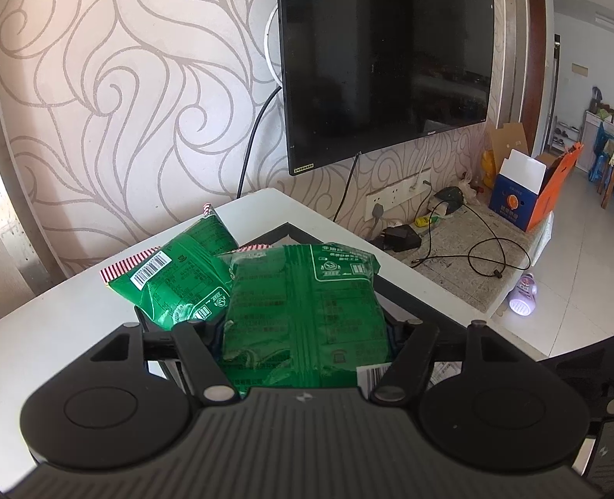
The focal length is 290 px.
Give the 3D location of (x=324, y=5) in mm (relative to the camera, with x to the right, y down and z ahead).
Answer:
(29, -400, 350)

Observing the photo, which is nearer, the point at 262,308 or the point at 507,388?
the point at 507,388

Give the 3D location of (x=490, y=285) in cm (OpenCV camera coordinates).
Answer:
(56.2, 11.5, 75.3)

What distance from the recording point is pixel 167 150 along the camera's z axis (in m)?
0.419

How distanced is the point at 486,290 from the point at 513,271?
0.171 metres

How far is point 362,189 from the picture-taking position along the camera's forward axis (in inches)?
30.47

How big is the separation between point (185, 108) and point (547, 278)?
2.076m

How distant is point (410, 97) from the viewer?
1.940 ft

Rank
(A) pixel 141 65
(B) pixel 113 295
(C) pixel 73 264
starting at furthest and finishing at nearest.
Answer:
(C) pixel 73 264
(A) pixel 141 65
(B) pixel 113 295

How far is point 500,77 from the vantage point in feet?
3.484

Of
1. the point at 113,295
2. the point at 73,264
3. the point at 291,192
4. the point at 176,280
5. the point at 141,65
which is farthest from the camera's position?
the point at 291,192

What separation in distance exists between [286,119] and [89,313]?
39.9 centimetres

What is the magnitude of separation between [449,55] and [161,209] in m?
0.826

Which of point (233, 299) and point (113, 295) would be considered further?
point (113, 295)

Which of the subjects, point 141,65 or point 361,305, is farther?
point 141,65

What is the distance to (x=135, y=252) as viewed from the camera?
1.099 ft

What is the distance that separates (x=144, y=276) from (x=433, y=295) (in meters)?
0.251

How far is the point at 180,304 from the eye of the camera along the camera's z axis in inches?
6.63

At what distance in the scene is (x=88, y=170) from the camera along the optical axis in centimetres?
34.6

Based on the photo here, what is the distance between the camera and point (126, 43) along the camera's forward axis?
0.281m

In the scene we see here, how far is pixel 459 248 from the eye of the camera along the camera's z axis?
0.892 metres

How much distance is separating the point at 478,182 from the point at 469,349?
4.730ft

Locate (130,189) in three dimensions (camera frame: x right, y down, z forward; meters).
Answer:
(-0.294, -0.097, 0.411)
